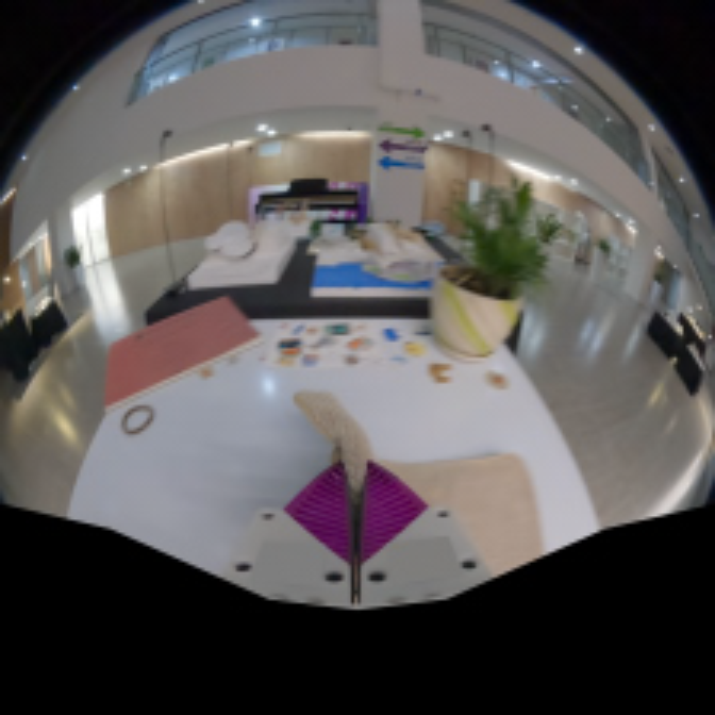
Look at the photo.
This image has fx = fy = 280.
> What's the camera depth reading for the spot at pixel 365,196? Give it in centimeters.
Roughly 421.6 centimeters
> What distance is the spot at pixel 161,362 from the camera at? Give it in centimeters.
Roughly 46.4 centimeters
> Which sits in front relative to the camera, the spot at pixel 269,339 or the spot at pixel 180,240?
The spot at pixel 269,339
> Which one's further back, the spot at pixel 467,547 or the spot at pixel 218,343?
The spot at pixel 218,343
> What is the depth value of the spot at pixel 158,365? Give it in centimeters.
Roughly 45.5 centimeters
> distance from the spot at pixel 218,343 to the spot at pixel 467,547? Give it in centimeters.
Roughly 56.0 centimeters
